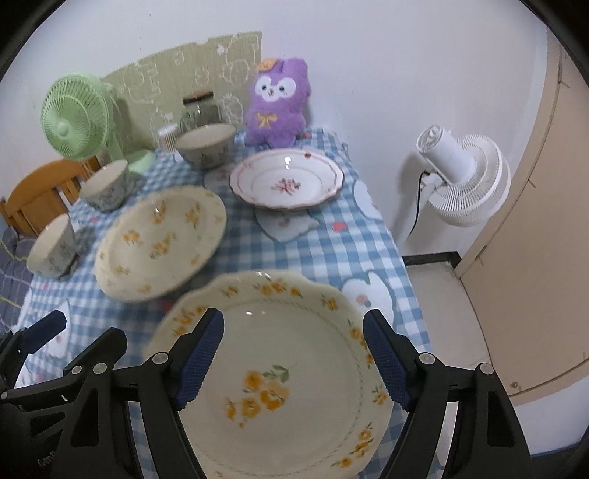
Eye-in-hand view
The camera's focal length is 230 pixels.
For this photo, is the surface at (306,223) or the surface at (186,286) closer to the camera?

the surface at (186,286)

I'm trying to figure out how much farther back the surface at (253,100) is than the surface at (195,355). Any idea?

12.8 in

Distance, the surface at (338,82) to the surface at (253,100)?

8.8 in

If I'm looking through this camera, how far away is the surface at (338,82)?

17.3 in

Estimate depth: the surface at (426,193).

21.0 in

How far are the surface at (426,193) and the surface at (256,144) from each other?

18.2 in

